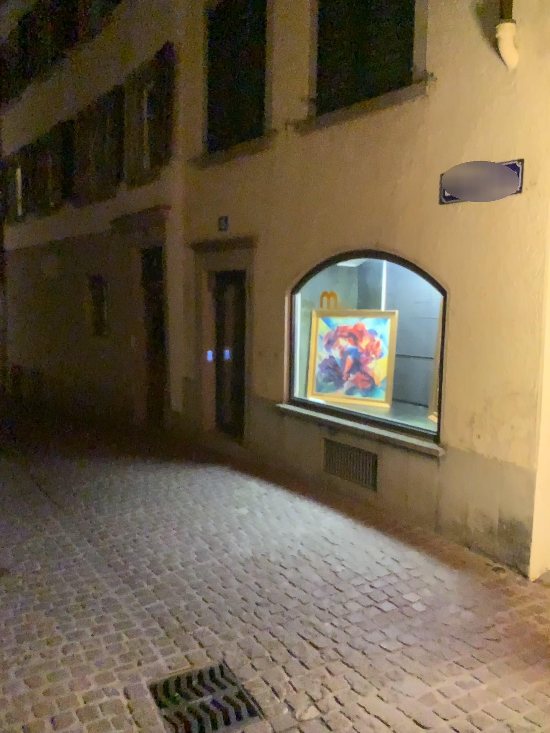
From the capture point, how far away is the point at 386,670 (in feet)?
9.39

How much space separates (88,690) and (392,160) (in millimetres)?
4015

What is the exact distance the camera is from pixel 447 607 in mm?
3455

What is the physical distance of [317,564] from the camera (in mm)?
4031

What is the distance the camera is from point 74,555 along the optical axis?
13.8ft

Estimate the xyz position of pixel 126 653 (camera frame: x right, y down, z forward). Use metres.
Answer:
(-0.73, 1.46, 3.05)

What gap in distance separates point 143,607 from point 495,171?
11.3 feet

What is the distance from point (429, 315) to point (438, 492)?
1.36 meters

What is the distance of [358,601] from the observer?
3.53 metres

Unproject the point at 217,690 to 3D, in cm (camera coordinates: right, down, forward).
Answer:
(-25, 150, 278)

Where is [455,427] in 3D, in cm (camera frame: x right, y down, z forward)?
(129, 49, 438)

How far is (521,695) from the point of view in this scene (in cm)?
267

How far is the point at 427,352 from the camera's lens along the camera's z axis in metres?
4.85

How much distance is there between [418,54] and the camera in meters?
4.53

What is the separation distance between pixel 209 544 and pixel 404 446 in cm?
166

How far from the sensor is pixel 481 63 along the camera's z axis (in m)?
4.07

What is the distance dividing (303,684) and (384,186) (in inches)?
140

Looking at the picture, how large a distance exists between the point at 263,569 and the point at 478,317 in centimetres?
219
